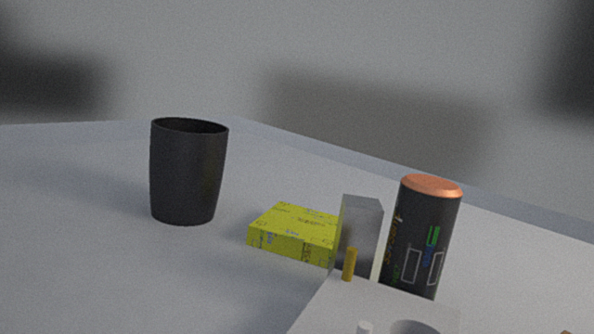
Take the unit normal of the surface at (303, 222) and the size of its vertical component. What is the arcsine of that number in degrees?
90°.
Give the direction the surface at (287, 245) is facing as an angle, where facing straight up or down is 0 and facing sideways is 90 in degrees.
90°.
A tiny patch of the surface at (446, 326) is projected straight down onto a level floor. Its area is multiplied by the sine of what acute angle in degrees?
90°.
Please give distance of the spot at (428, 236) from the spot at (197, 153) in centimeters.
27.1 cm.
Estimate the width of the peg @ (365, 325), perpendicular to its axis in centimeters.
1.0 cm.
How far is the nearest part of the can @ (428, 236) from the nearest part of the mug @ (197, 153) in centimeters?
22.4 cm.
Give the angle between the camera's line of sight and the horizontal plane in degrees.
15°.
